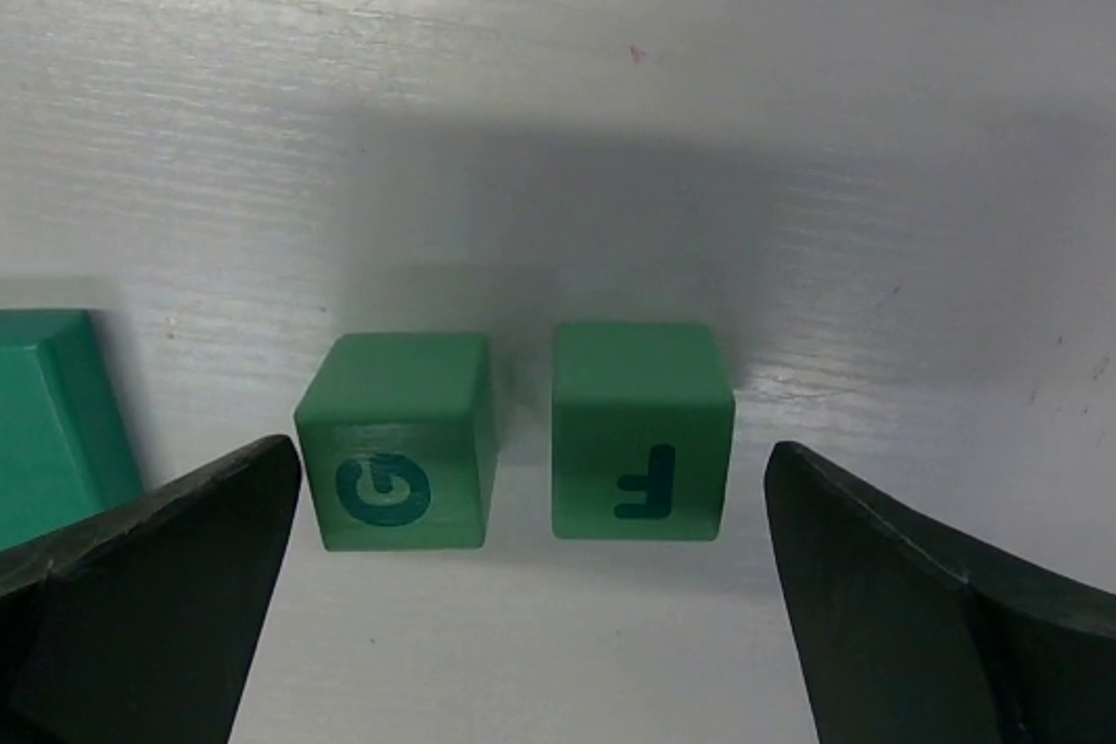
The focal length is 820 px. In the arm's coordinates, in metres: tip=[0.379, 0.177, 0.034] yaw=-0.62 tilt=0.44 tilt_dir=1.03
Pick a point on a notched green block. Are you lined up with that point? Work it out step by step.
Notched green block: pixel (640, 402)
Going straight down, the gripper lands at: (534, 409)
Offset right in the image ~ 0.019 m
Offset up in the image ~ 0.017 m
Image right, in the arm's axes = (cos(yaw), sin(yaw)) = (cos(-0.62), sin(-0.62)) = (0.814, -0.581)
Image up, in the arm's axes = (-sin(yaw), cos(yaw)) = (0.581, 0.814)
Move = offset right * image right + offset up * image up = 0.019 * (0.814, -0.581) + 0.017 * (0.581, 0.814) = (0.025, 0.003) m
Target = tip + move = (0.379, 0.177) + (0.025, 0.003) = (0.404, 0.180) m
Distance to move = sqrt(0.025**2 + 0.003**2) = 0.025 m
Lined up (within 0.02 m)? 0.025 >= 0.02, so no
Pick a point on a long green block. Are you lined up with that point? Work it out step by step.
Long green block: pixel (9, 385)
Going straight down, the gripper lands at: (534, 409)
Offset right in the image ~ -0.096 m
Offset up in the image ~ 0.012 m
Image right, in the arm's axes = (cos(yaw), sin(yaw)) = (cos(-0.62), sin(-0.62)) = (0.814, -0.581)
Image up, in the arm's axes = (-sin(yaw), cos(yaw)) = (0.581, 0.814)
Move = offset right * image right + offset up * image up = -0.096 * (0.814, -0.581) + 0.012 * (0.581, 0.814) = (-0.071, 0.066) m
Target = tip + move = (0.379, 0.177) + (-0.071, 0.066) = (0.308, 0.243) m
Distance to move = sqrt((-0.071)**2 + 0.066**2) = 0.097 m
Lined up (within 0.02 m)? 0.097 >= 0.02, so no
